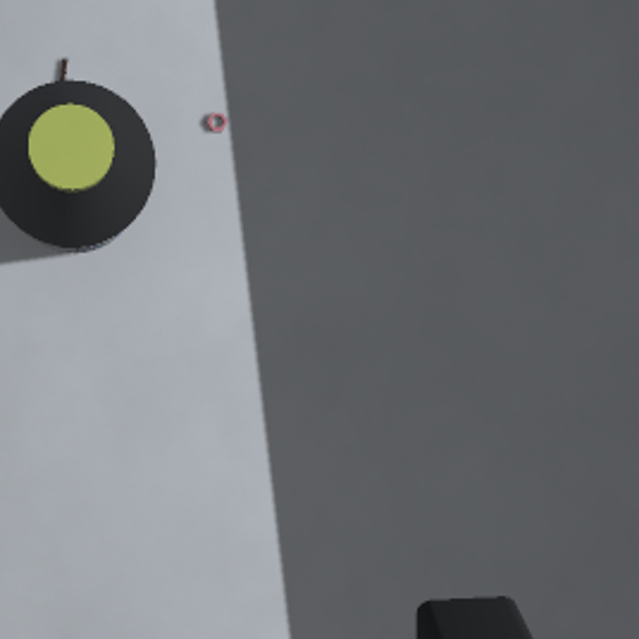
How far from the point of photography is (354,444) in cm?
58.0

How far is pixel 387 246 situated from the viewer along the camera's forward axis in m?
0.58

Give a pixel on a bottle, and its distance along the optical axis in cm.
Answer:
(72,163), 35.7 cm

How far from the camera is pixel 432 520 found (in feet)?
1.94

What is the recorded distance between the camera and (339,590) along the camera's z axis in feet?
1.91

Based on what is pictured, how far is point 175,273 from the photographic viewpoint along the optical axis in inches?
21.80

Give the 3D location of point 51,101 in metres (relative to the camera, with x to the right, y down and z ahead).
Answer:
(-0.104, -0.085, 0.392)

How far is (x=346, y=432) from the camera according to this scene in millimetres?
579

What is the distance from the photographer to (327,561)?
22.82 inches

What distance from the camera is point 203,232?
55.6 centimetres
